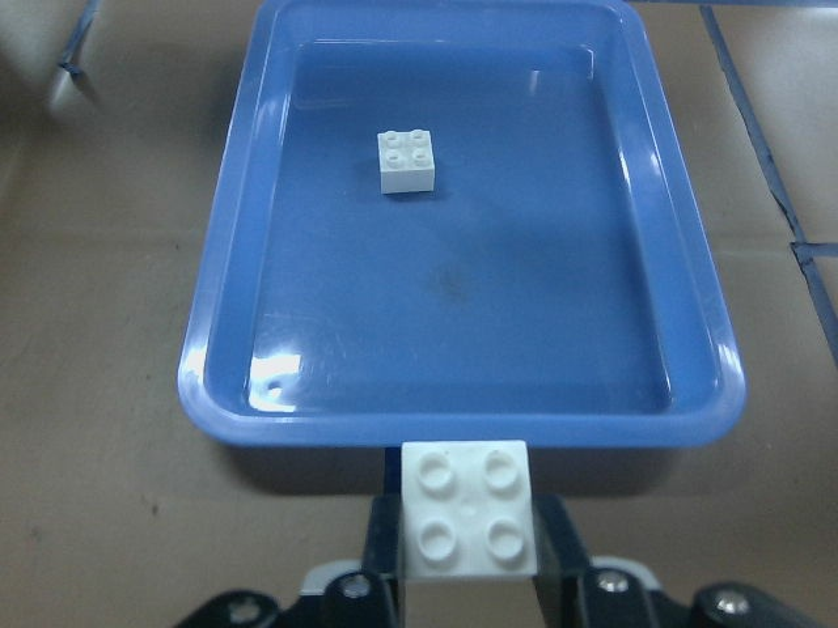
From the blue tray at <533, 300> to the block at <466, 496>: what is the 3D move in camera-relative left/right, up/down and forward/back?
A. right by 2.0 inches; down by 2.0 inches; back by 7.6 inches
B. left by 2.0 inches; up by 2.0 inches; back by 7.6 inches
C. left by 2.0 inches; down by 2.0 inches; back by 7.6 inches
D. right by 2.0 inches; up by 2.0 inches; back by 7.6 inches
C
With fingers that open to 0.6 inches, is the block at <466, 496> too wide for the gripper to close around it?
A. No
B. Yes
B
